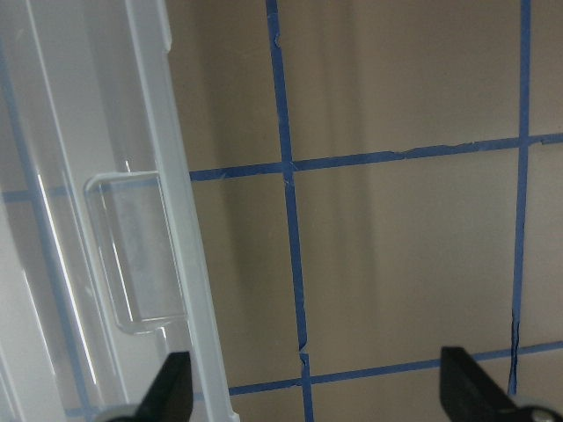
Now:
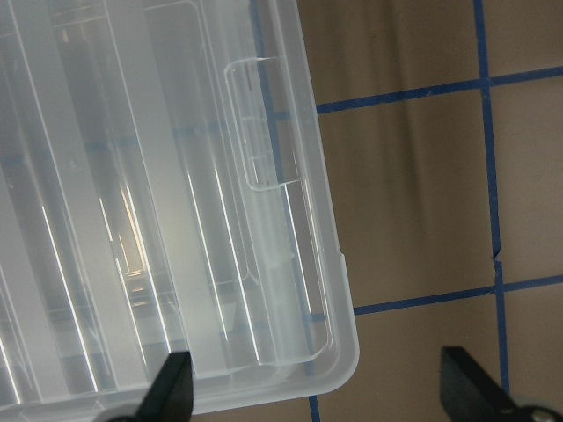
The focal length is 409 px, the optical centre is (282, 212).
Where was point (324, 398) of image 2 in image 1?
out of view
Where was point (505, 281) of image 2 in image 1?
[311, 374]
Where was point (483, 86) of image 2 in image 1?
[285, 170]
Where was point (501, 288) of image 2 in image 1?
[308, 381]
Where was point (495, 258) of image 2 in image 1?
[301, 351]
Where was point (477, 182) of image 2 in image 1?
[280, 272]
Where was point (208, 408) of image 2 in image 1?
out of view
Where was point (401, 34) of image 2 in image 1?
[189, 107]
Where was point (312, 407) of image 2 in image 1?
out of view
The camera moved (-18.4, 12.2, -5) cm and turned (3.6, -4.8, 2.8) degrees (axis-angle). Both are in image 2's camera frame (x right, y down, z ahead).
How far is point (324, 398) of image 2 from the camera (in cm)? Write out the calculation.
In image 1: out of view, so can't triangulate
Depth by eye ≈ 50.4 cm
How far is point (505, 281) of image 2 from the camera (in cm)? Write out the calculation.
In image 1: (311, 374)
Lens distortion: small
Corrected for the turn = (311, 374) rotated by (-3.6, 4.8, -2.8) degrees = (356, 404)
Shift in x = 356 - 505 = -149 px
Pixels from centre = 356 - 282 = 74 px
Depth = (focal length × move right - pixels from centre × move ahead) / shift = (409 × (-18.4) - 74 × (-5)) / (-149) = (-7525.6 - (-370)) / (-149) = -7155.6 / (-149) = 48.0 cm
